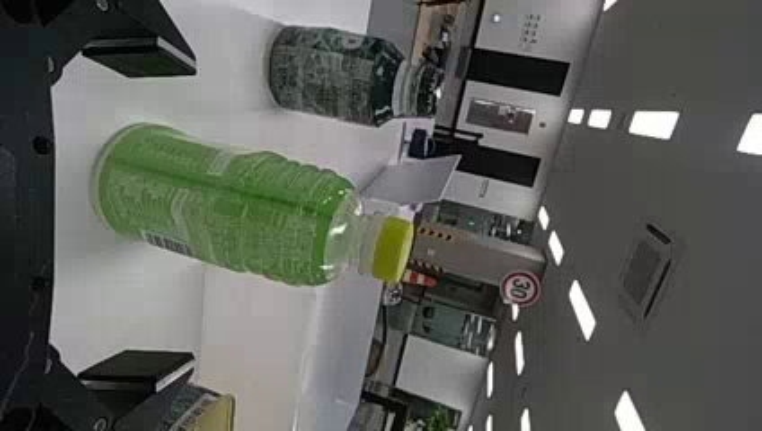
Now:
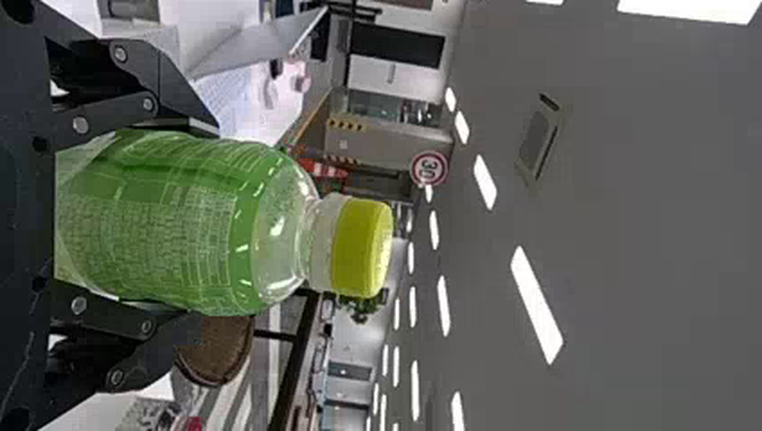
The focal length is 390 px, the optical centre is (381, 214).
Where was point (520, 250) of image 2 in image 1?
[626, 396]
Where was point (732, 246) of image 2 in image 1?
out of view
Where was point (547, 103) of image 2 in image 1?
[656, 235]
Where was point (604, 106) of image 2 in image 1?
[728, 246]
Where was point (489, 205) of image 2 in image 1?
[587, 335]
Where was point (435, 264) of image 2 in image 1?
[519, 393]
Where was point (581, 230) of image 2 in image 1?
[708, 386]
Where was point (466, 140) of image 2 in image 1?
[560, 262]
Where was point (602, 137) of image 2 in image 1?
[729, 279]
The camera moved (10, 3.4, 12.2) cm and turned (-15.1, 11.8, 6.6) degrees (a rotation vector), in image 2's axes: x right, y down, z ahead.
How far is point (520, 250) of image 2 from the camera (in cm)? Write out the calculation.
Match in image 1: (626, 396)
Lens distortion: small
Corrected for the turn = (626, 396) rotated by (15.1, -11.8, -6.6) degrees = (524, 251)
Parallax in x = 524 - 520 = 4 px, too small to triangulate
Estimated depth ≈ 406.6 cm
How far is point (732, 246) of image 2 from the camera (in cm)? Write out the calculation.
Match in image 1: out of view, so can't triangulate
Estimated depth ≈ 185.6 cm
